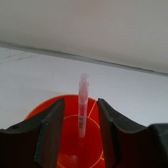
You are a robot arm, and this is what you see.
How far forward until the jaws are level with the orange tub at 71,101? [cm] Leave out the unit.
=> 3.4
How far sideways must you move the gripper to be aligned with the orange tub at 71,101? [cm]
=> 1.7 to the left
